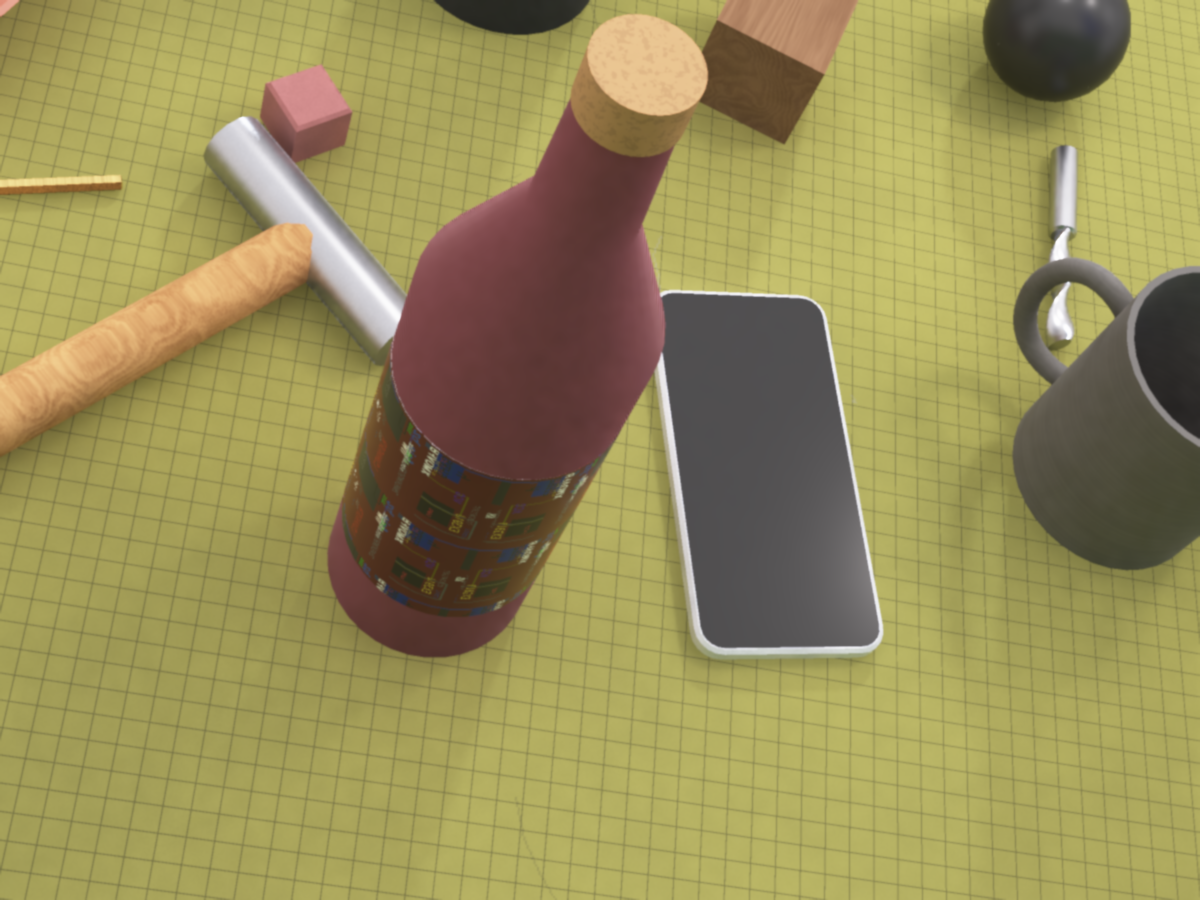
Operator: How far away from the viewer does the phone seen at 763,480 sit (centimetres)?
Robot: 76.3 cm
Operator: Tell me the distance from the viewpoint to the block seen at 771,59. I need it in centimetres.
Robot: 81.6 cm
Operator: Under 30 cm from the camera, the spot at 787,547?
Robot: nope
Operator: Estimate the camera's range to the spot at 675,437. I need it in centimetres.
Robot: 76.2 cm
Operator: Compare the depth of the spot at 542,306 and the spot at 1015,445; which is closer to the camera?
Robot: the spot at 542,306
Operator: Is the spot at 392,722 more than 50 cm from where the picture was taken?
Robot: yep
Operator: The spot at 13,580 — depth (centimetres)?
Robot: 67.6 cm
